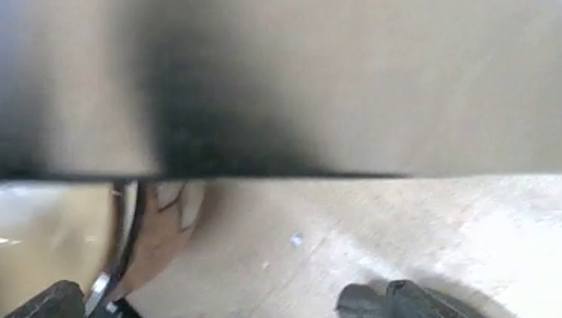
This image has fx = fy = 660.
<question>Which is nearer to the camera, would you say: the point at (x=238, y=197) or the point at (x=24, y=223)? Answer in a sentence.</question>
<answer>The point at (x=24, y=223) is closest.</answer>
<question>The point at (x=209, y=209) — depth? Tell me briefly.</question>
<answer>310 mm.</answer>
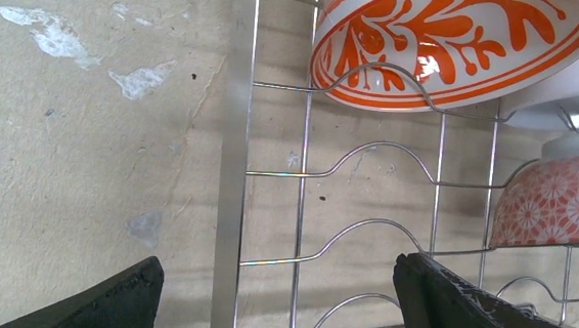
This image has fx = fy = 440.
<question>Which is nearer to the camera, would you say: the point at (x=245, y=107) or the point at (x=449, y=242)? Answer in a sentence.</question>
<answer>The point at (x=245, y=107) is closest.</answer>
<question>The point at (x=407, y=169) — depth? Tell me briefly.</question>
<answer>281 mm.</answer>
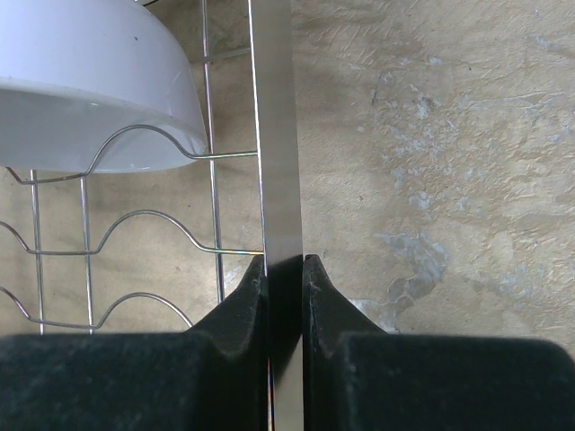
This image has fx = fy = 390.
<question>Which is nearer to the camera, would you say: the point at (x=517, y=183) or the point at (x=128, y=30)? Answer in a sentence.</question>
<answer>The point at (x=128, y=30) is closest.</answer>
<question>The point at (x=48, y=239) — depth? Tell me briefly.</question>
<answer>281 mm.</answer>
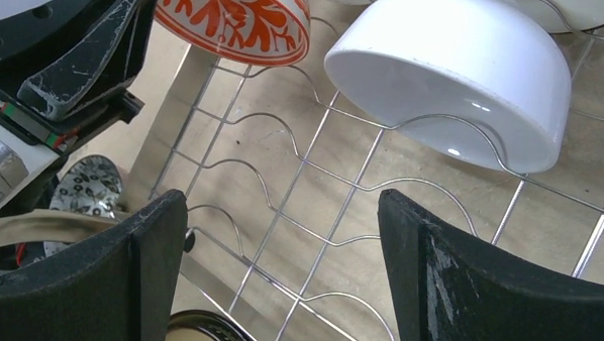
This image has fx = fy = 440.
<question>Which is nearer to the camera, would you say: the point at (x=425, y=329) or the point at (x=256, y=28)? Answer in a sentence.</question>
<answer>The point at (x=425, y=329) is closest.</answer>
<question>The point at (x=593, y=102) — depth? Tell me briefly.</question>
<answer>250 mm.</answer>
